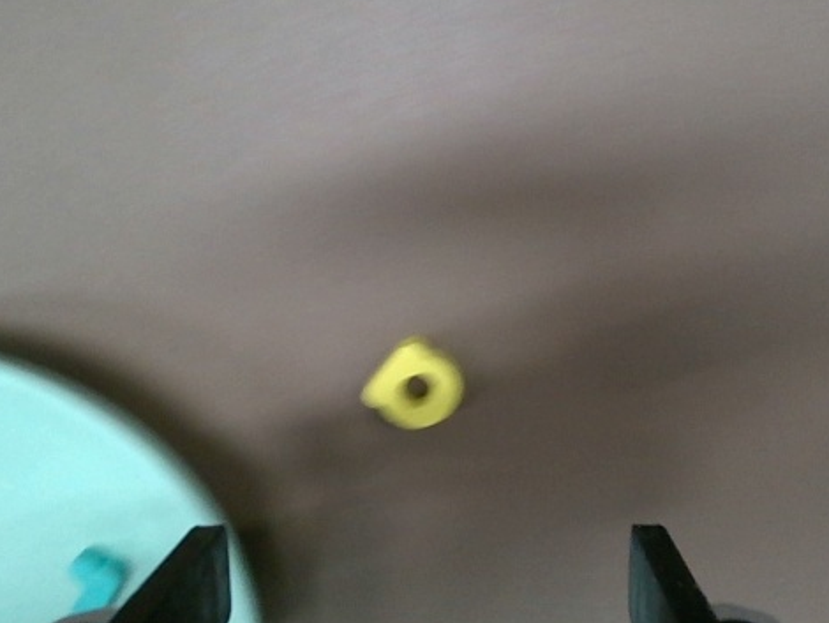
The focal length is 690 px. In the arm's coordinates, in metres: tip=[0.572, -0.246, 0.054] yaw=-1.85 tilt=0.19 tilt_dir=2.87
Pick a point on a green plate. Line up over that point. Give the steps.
Green plate: at (9, 519)
Spot straight below the gripper: (442, 420)
Offset right in the picture ~ -0.141 m
Offset up in the picture ~ -0.028 m
Picture right, in the arm's axes = (cos(yaw), sin(yaw)) = (cos(-1.85), sin(-1.85)) = (-0.276, -0.961)
Picture up, in the arm's axes = (-sin(yaw), cos(yaw)) = (0.961, -0.276)
Move = offset right * picture right + offset up * picture up = -0.141 * (-0.276, -0.961) + (-0.028) * (0.961, -0.276) = (0.012, 0.143) m
Goal = tip + move = (0.572, -0.246) + (0.012, 0.143) = (0.584, -0.103) m
Distance to move = sqrt(0.012**2 + 0.143**2) = 0.144 m
Lined up before moving (within 0.02 m)? 0.144 >= 0.02, so no
